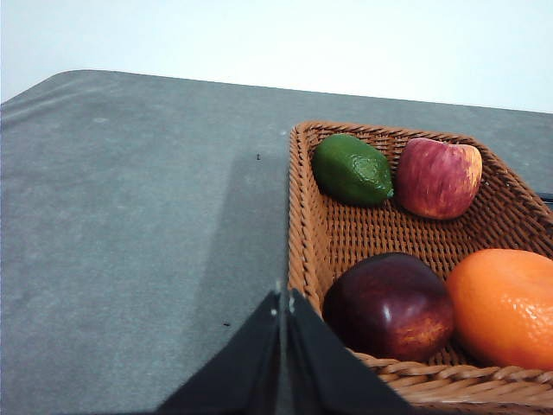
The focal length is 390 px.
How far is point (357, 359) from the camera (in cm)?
8.5
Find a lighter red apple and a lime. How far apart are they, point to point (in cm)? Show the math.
Lighter red apple: pixel (438, 177), depth ≈ 32.6 cm
Lime: pixel (352, 170), depth ≈ 34.4 cm
Offset across the image ≈ 6.9 cm
Depth offset = 34.4 - 32.6 = 1.8 cm
Distance = √(offset across the image² + depth offset²) = √(6.9² + 1.8²) = 7.1 cm
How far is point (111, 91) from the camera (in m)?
0.613
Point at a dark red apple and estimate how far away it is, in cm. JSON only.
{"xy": [389, 307], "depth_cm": 19.5}
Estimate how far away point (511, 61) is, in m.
0.678
